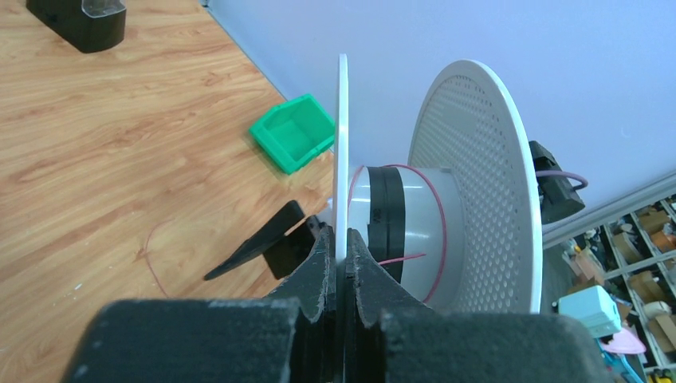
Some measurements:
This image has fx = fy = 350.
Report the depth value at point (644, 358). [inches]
119.8
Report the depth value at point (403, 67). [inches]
30.9
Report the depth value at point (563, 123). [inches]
27.5
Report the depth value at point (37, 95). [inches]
18.6
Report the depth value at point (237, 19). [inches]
35.5
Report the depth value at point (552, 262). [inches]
148.4
